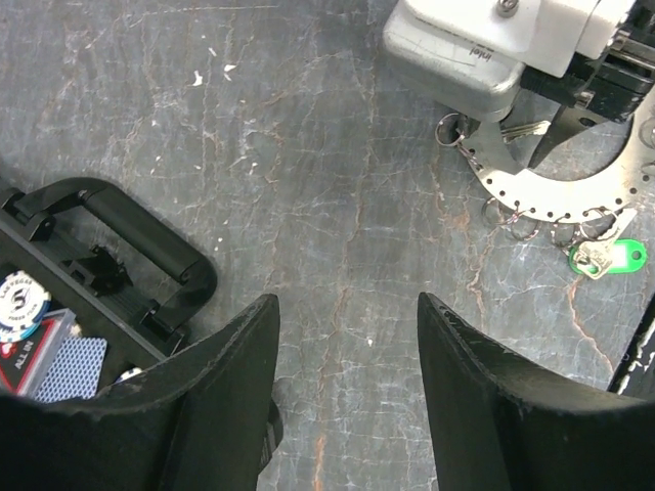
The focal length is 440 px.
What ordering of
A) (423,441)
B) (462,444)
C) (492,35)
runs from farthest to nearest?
(423,441), (492,35), (462,444)

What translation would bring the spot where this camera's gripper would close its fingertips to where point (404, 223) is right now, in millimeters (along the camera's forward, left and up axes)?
(157, -48, 34)

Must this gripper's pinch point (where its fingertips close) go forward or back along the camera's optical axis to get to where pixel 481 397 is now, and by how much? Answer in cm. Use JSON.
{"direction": "back", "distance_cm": 7.5}

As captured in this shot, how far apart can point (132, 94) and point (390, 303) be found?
24.6 centimetres

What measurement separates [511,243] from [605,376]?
110mm

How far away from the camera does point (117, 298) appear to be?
11.79 inches

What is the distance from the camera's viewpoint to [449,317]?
0.377 feet

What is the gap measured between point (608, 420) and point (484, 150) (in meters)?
0.278

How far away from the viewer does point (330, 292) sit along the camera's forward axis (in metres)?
0.318

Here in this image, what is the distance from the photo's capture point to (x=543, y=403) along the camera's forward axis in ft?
0.193

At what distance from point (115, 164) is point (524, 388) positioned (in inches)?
13.54

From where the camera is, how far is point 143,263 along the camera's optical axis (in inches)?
12.90

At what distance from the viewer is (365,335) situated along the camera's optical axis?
0.315m

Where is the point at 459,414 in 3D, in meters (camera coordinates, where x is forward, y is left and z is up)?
(0.089, -0.027, -0.035)

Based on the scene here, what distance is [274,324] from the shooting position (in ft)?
0.453

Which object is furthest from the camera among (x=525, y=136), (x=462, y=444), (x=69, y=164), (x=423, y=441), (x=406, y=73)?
(x=69, y=164)

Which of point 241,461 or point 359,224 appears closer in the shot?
point 241,461

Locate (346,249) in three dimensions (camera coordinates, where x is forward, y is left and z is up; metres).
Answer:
(0.314, -0.014, -0.003)

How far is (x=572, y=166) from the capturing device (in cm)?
28.5

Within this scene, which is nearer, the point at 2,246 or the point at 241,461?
the point at 241,461

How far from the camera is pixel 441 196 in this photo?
301 mm

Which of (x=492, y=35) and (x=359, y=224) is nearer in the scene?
(x=492, y=35)

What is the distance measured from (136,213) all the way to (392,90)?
201mm

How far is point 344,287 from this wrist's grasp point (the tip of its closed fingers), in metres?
0.167

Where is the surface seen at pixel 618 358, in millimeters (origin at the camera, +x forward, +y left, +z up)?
(285, -196, -76)

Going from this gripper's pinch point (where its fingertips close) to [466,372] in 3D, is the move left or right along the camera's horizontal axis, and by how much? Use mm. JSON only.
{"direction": "right", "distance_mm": 20}

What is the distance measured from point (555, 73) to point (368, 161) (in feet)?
0.668
